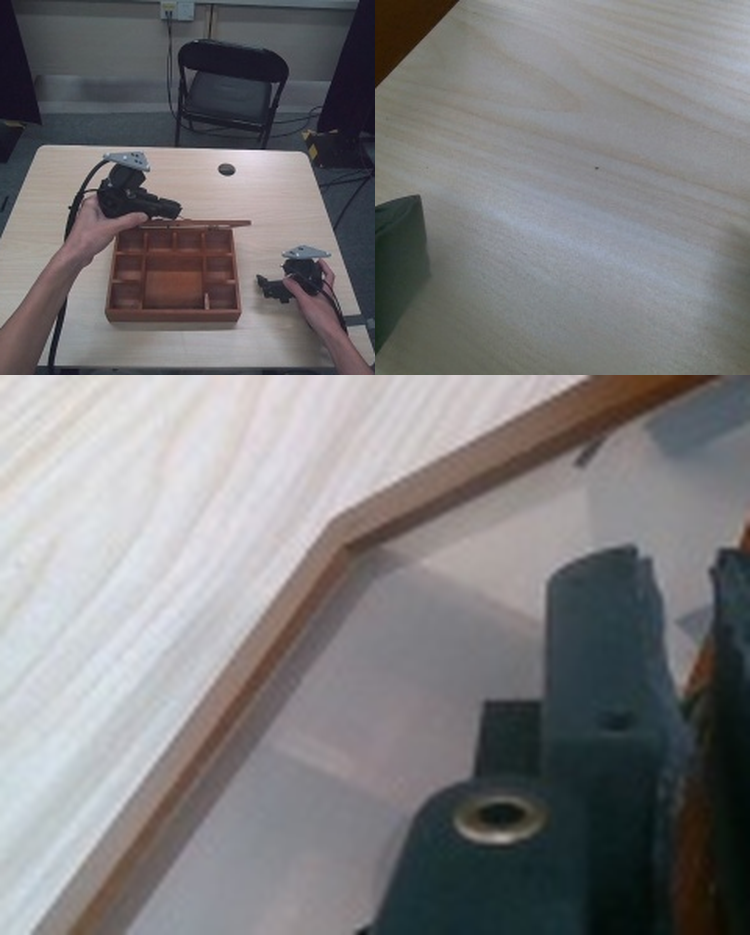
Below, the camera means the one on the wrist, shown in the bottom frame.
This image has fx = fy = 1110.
(1) Is it pixel (x=28, y=820) or pixel (x=452, y=383) that's closer to the camera? Use a full sentence.
Solution: Between pixel (x=28, y=820) and pixel (x=452, y=383), the lens is nearest to pixel (x=28, y=820).
(2) depth from camera for pixel (x=63, y=845)
Use a full sentence.
Solution: Along the camera's viewing axis, pixel (x=63, y=845) is 32.6 cm out.
(3) Compare the depth of pixel (x=53, y=556) and pixel (x=380, y=403). Which is farther? Use a full sentence.
Solution: Of pixel (x=53, y=556) and pixel (x=380, y=403), the camera is farther from pixel (x=380, y=403).
(4) Tell me how far into the scene pixel (x=517, y=790) sits, measured from the camera. Use a full sentence.
Solution: From the look of it, pixel (x=517, y=790) is 7.5 cm from the camera.
(5) Estimate the camera's range to pixel (x=28, y=443). Use a full sentence.
Solution: Pixel (x=28, y=443) is at a depth of 40.3 cm.
(6) how far pixel (x=452, y=383) from pixel (x=28, y=820)
Use a full sentence.
Solution: The 3D distance between pixel (x=452, y=383) and pixel (x=28, y=820) comes to 23.0 cm.
(7) Based on this photo, what's the distance between pixel (x=380, y=403) and pixel (x=517, y=790)? Use a full sentence.
Solution: Pixel (x=380, y=403) and pixel (x=517, y=790) are 37.5 cm apart.
